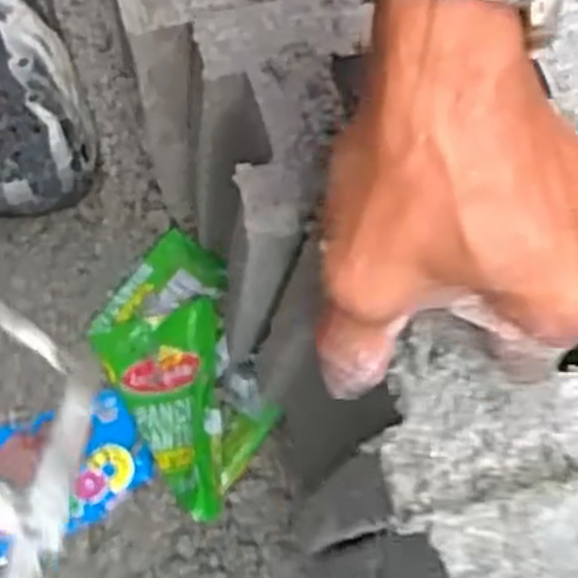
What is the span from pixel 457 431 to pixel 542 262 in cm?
6.5

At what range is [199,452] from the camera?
1.669 feet

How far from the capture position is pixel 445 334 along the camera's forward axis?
0.922 feet

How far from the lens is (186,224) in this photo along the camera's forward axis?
568mm

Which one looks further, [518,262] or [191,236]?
[191,236]

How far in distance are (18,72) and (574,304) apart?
41.6 cm

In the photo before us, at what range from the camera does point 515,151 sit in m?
0.23

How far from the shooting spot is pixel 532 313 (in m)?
0.25

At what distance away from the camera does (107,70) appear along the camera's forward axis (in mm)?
613

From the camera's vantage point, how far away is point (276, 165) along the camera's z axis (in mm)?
315

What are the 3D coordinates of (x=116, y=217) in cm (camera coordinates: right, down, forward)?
(-11.4, -4.8, 57.7)

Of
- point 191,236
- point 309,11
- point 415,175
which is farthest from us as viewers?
point 191,236

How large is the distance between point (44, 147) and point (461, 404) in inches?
13.86

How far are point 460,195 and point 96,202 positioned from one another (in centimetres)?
38.9

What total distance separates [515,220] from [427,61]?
4.9 centimetres

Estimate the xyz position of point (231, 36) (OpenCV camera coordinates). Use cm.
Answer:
(-2.2, -9.7, 32.9)

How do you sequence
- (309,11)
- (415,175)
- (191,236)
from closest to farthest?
(415,175) → (309,11) → (191,236)

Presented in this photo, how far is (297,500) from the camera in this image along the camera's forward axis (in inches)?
20.76

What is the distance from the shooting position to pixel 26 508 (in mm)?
266

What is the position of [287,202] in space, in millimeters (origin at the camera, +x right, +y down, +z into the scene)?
(-1, -31, 311)

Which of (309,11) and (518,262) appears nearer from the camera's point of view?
(518,262)

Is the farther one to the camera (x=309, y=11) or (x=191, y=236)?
(x=191, y=236)

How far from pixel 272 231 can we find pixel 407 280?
0.08 meters
